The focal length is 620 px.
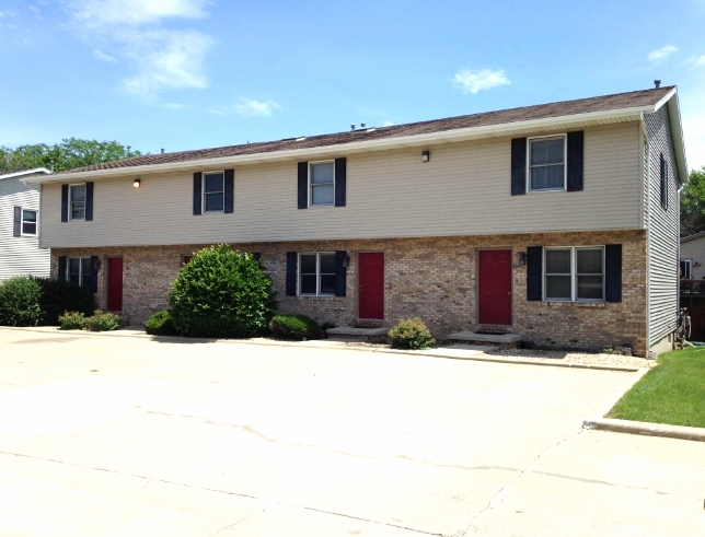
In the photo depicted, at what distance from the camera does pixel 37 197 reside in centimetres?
2898

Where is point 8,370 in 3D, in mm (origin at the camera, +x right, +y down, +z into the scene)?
(-6494, 1920, 11641)

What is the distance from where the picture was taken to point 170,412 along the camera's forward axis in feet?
26.6

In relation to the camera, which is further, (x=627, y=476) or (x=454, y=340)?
(x=454, y=340)

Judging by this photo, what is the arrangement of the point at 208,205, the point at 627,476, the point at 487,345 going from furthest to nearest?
1. the point at 208,205
2. the point at 487,345
3. the point at 627,476

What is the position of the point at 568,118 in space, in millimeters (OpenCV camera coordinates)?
(4828, -3349, 13781)

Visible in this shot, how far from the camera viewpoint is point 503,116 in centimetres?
1717

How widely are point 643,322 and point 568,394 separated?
5.48 metres

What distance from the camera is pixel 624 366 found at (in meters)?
11.9

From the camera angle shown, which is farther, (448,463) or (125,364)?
(125,364)

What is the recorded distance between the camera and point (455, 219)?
1566cm

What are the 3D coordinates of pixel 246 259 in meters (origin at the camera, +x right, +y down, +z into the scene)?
(-2.98, -0.25, 17.42)

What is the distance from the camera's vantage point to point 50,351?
1455cm

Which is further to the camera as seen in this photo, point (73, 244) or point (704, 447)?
point (73, 244)

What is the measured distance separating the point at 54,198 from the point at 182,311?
964 centimetres

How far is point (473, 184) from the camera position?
50.8 feet

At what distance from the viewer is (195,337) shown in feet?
57.0

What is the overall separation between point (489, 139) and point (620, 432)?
967 cm

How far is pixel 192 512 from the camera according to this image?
15.3ft

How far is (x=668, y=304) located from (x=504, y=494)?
1470 cm

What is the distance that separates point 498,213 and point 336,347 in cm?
513

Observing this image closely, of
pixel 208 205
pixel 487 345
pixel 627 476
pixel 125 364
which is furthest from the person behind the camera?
pixel 208 205

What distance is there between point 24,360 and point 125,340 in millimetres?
4126
